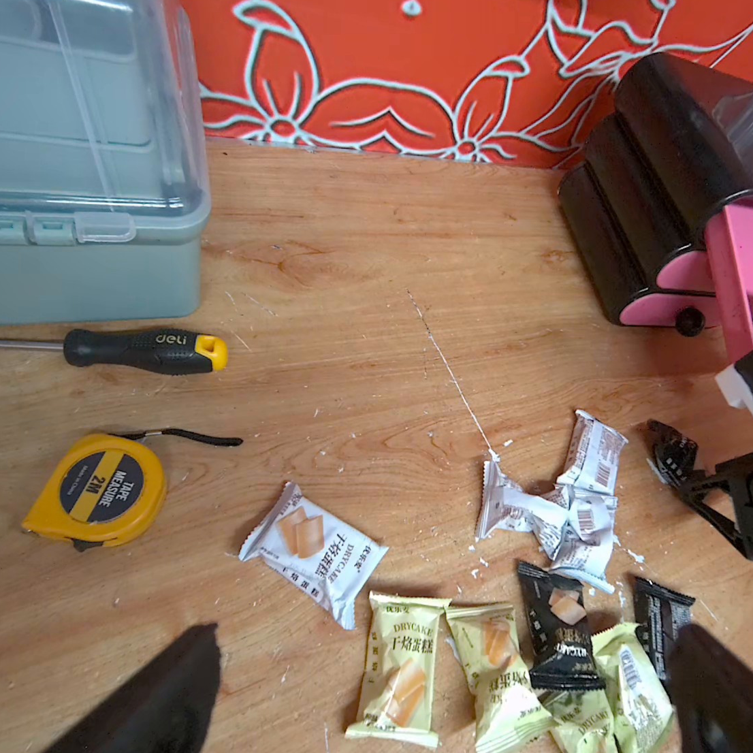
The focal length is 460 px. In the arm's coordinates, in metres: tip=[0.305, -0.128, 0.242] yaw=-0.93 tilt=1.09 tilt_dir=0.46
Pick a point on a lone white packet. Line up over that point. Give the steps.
Lone white packet: pixel (313, 549)
Where the gripper would land: (314, 687)
Gap right in the picture ~ -0.012 m
Gap up in the picture ~ 0.070 m
Picture right, in the arm's axes = (cos(yaw), sin(yaw)) = (cos(-0.93), sin(-0.93)) = (0.598, -0.802)
Picture up, in the arm's axes = (-sin(yaw), cos(yaw)) = (0.802, 0.598)
Move = gap right * picture right + gap up * picture up = -0.012 * (0.598, -0.802) + 0.070 * (0.802, 0.598) = (0.049, 0.051) m
New position = tip + move = (0.305, -0.128) + (0.049, 0.051) = (0.354, -0.077) m
Distance to move = sqrt(0.049**2 + 0.051**2) = 0.071 m
Already lined up (within 0.02 m)? 0.071 >= 0.02, so no
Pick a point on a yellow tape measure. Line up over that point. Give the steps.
Yellow tape measure: pixel (97, 490)
Where the gripper would land: (314, 687)
Gap right in the picture ~ -0.140 m
Gap up in the picture ~ 0.090 m
Picture right, in the arm's axes = (cos(yaw), sin(yaw)) = (cos(-0.93), sin(-0.93)) = (0.598, -0.802)
Picture up, in the arm's axes = (-sin(yaw), cos(yaw)) = (0.802, 0.598)
Move = gap right * picture right + gap up * picture up = -0.140 * (0.598, -0.802) + 0.090 * (0.802, 0.598) = (-0.012, 0.166) m
New position = tip + move = (0.305, -0.128) + (-0.012, 0.166) = (0.293, 0.038) m
Distance to move = sqrt((-0.012)**2 + 0.166**2) = 0.166 m
Already lined up (within 0.02 m)? 0.166 >= 0.02, so no
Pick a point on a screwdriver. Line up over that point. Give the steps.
Screwdriver: pixel (132, 348)
Where the gripper would land: (314, 687)
Gap right in the picture ~ -0.153 m
Gap up in the picture ~ 0.183 m
Picture right, in the arm's axes = (cos(yaw), sin(yaw)) = (cos(-0.93), sin(-0.93)) = (0.598, -0.802)
Picture up, in the arm's axes = (-sin(yaw), cos(yaw)) = (0.802, 0.598)
Move = gap right * picture right + gap up * picture up = -0.153 * (0.598, -0.802) + 0.183 * (0.802, 0.598) = (0.055, 0.232) m
New position = tip + move = (0.305, -0.128) + (0.055, 0.232) = (0.360, 0.104) m
Distance to move = sqrt(0.055**2 + 0.232**2) = 0.238 m
Already lined up (within 0.02 m)? 0.238 >= 0.02, so no
